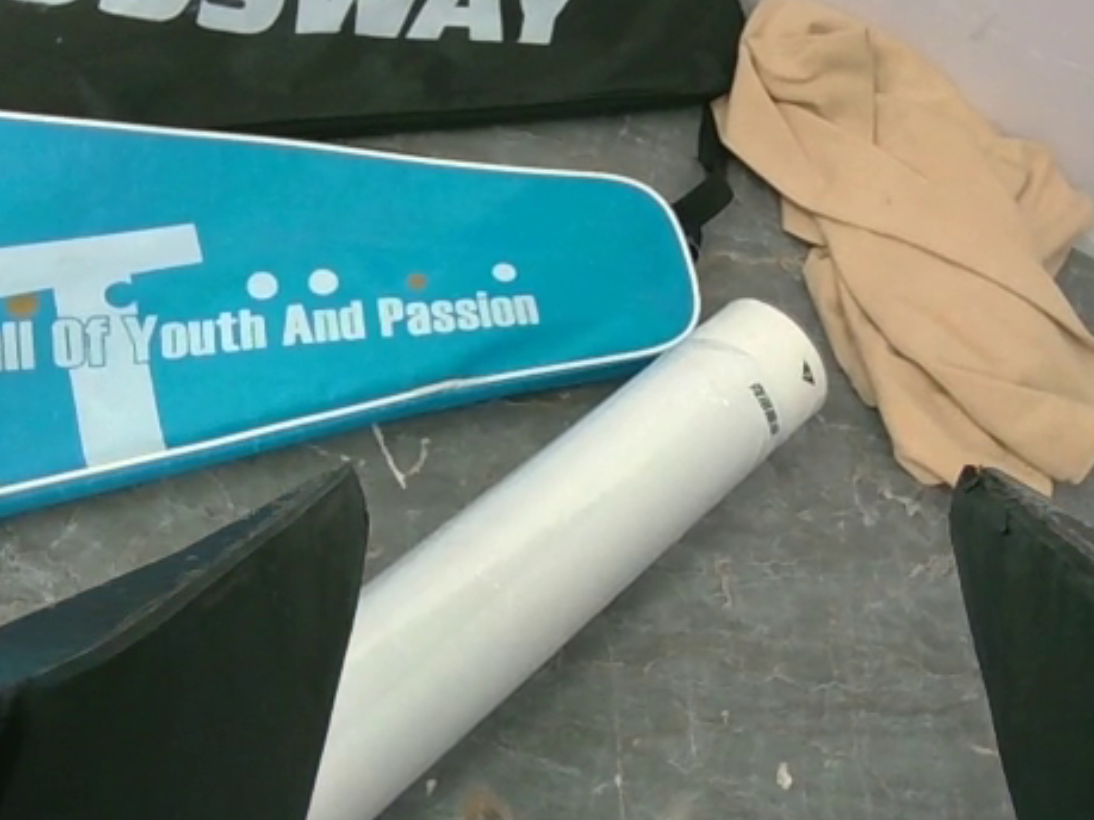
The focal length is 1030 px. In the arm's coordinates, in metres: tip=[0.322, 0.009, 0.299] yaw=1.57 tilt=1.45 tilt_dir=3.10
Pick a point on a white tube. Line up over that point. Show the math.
White tube: pixel (482, 601)
Going straight down, the gripper lands at: (437, 803)
Offset right in the image ~ 0.002 m
Offset up in the image ~ 0.058 m
Image right, in the arm's axes = (cos(yaw), sin(yaw)) = (cos(1.57), sin(1.57)) = (0.001, 1.000)
Image up, in the arm's axes = (-sin(yaw), cos(yaw)) = (-1.000, 0.001)
Move = offset right * image right + offset up * image up = 0.002 * (0.001, 1.000) + 0.058 * (-1.000, 0.001) = (-0.058, 0.002) m
Goal = tip + move = (0.322, 0.009) + (-0.058, 0.002) = (0.264, 0.011) m
Length of the move = sqrt((-0.058)**2 + 0.002**2) = 0.058 m
Lined up to begin with (within 0.02 m)? 0.058 >= 0.02, so no
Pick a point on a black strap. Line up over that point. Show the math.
Black strap: pixel (706, 201)
Going straight down, the gripper lands at: (437, 803)
Offset right in the image ~ 0.099 m
Offset up in the image ~ 0.290 m
Image right, in the arm's axes = (cos(yaw), sin(yaw)) = (cos(1.57), sin(1.57)) = (0.001, 1.000)
Image up, in the arm's axes = (-sin(yaw), cos(yaw)) = (-1.000, 0.001)
Move = offset right * image right + offset up * image up = 0.099 * (0.001, 1.000) + 0.290 * (-1.000, 0.001) = (-0.290, 0.099) m
Goal = tip + move = (0.322, 0.009) + (-0.290, 0.099) = (0.032, 0.108) m
Length of the move = sqrt((-0.290)**2 + 0.099**2) = 0.306 m
Lined up to begin with (within 0.02 m)? 0.306 >= 0.02, so no
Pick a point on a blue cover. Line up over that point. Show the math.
Blue cover: pixel (10, 311)
Going straight down, the gripper lands at: (437, 803)
Offset right in the image ~ -0.184 m
Offset up in the image ~ 0.159 m
Image right, in the arm's axes = (cos(yaw), sin(yaw)) = (cos(1.57), sin(1.57)) = (0.001, 1.000)
Image up, in the arm's axes = (-sin(yaw), cos(yaw)) = (-1.000, 0.001)
Move = offset right * image right + offset up * image up = -0.184 * (0.001, 1.000) + 0.159 * (-1.000, 0.001) = (-0.159, -0.184) m
Goal = tip + move = (0.322, 0.009) + (-0.159, -0.184) = (0.163, -0.175) m
Length of the move = sqrt((-0.159)**2 + (-0.184)**2) = 0.243 m
Lined up to begin with (within 0.02 m)? 0.243 >= 0.02, so no
